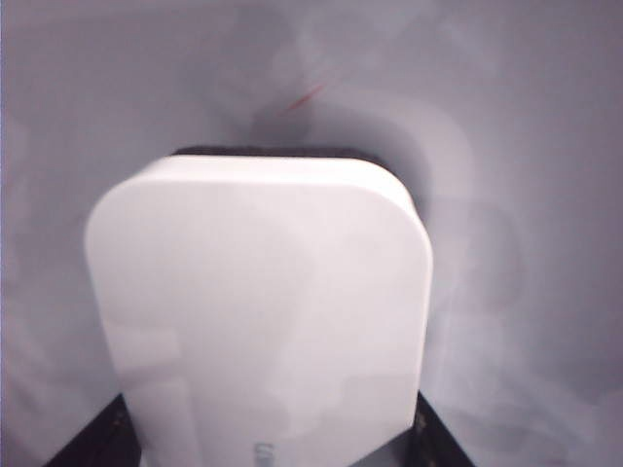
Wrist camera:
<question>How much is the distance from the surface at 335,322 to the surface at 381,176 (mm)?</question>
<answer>29 mm.</answer>
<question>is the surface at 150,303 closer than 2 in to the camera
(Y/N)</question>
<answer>N.</answer>
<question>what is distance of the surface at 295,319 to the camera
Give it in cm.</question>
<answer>8.3 cm.</answer>
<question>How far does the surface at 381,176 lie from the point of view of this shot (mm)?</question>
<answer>78 mm.</answer>
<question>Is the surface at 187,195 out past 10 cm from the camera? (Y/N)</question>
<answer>N.</answer>
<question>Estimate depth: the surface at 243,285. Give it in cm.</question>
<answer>8.1 cm.</answer>
